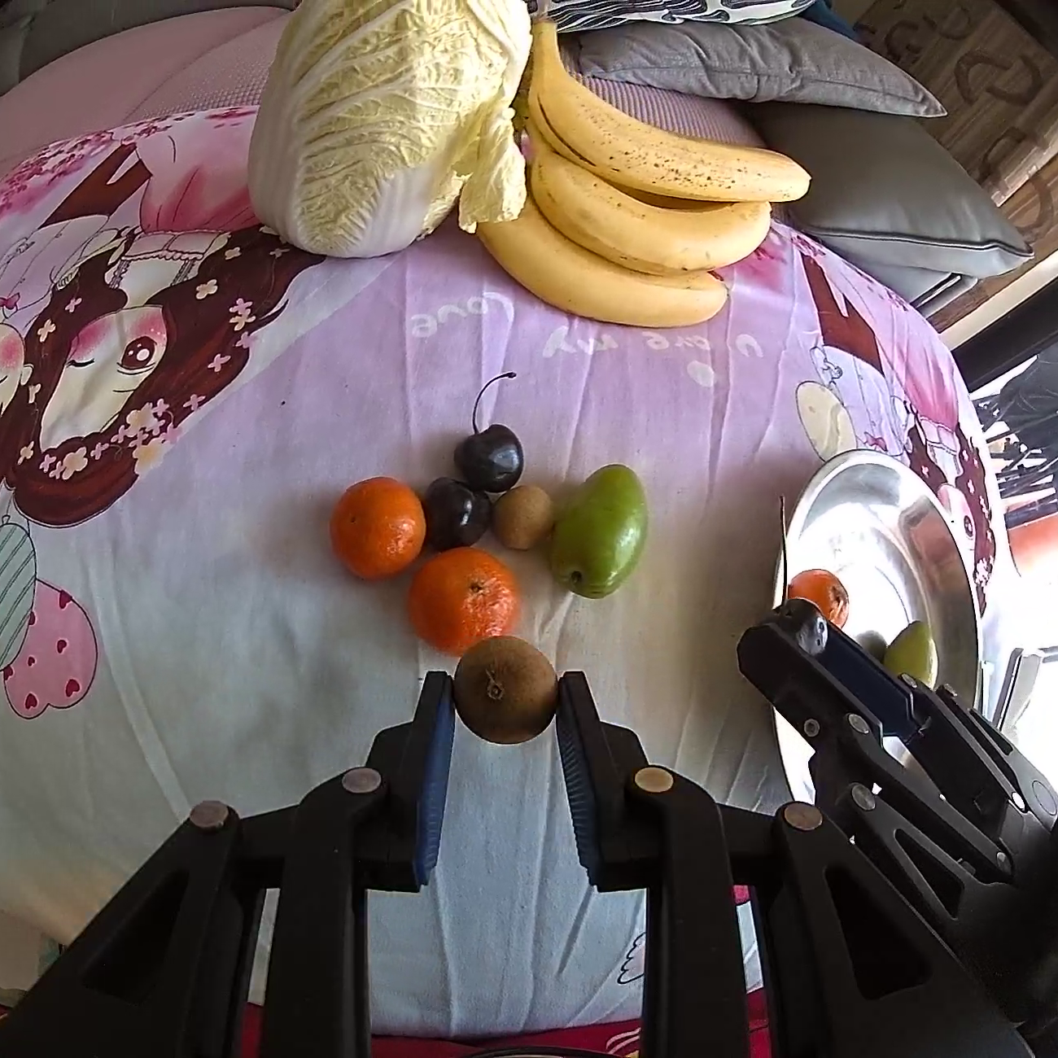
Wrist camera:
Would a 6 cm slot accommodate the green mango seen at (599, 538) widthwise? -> Yes
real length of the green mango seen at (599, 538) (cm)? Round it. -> 6
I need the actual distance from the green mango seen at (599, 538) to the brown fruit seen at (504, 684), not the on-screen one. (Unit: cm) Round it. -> 9
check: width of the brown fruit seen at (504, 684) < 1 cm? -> No
